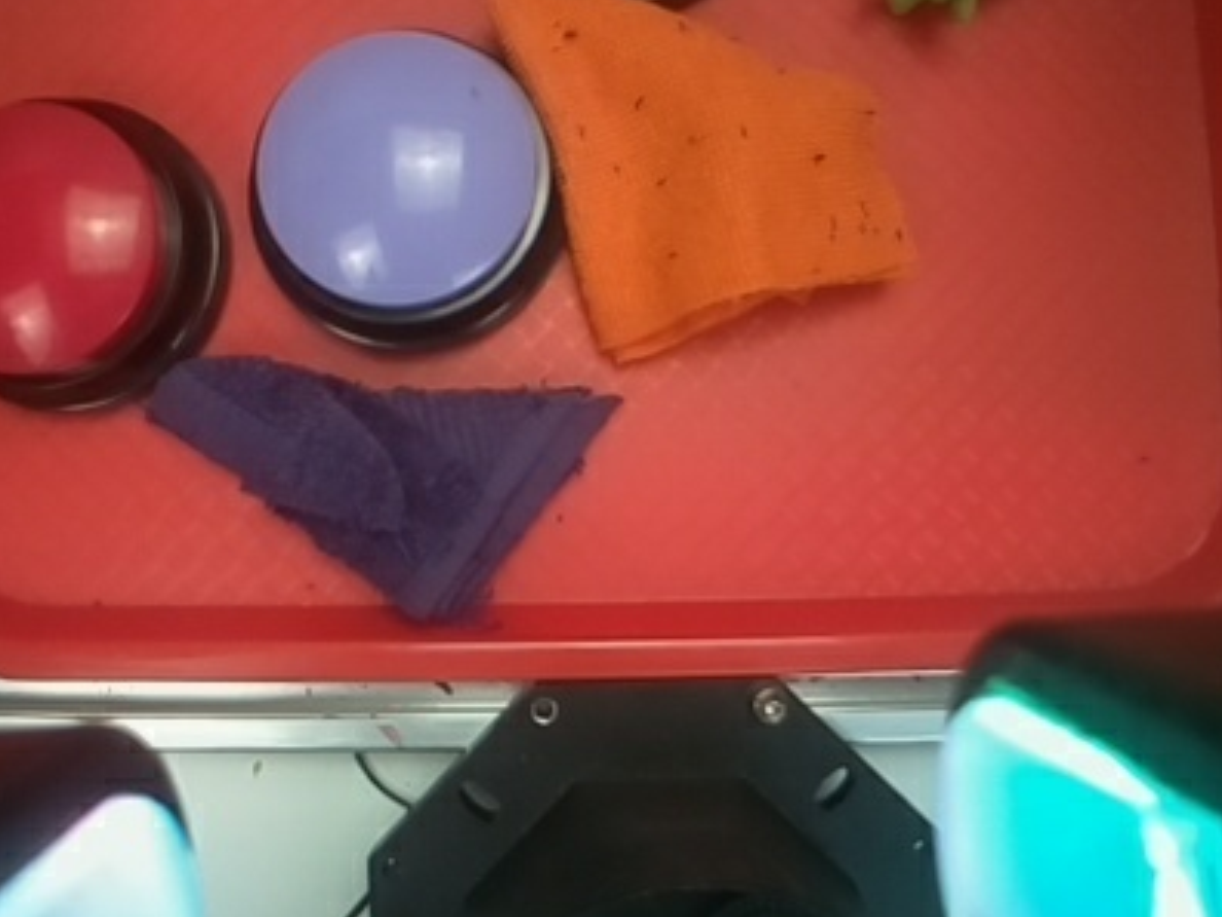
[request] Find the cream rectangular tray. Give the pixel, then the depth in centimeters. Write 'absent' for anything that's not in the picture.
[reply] absent
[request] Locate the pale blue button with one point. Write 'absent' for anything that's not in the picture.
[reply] column 405, row 186
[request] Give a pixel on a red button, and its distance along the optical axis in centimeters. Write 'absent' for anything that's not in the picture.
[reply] column 57, row 248, 25.7 centimetres
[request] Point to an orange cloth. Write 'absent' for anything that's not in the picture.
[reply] column 705, row 180
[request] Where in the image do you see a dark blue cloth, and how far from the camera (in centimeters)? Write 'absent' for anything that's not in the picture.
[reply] column 393, row 473, 27.8 centimetres
